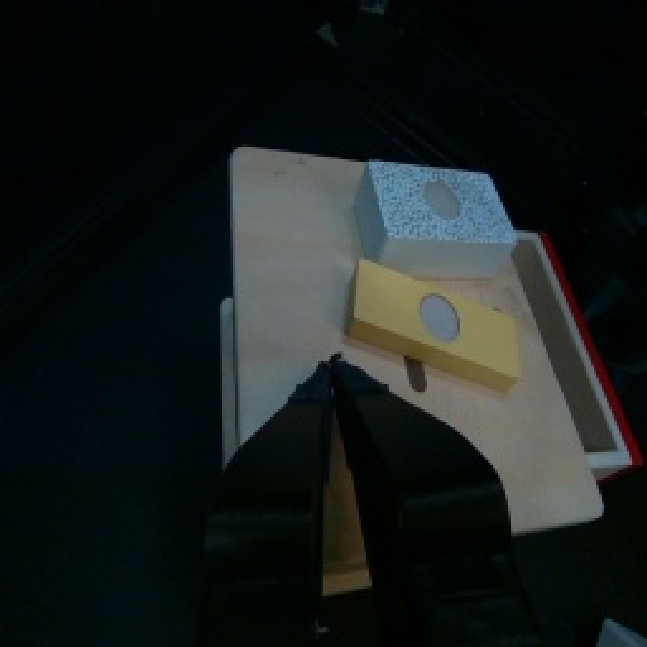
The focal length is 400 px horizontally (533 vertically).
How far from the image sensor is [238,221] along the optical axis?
162 mm

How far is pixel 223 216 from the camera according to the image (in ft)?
1.127

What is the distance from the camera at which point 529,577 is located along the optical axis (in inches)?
10.76

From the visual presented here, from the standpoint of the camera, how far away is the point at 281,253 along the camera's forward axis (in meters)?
0.160

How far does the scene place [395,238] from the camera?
0.504 ft

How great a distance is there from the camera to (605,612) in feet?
0.904

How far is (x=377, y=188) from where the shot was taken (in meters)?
0.162

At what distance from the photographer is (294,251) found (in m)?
0.162

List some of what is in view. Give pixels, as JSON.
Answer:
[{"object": "yellow box", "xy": [443, 324]}, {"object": "blue patterned box", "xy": [441, 211]}]
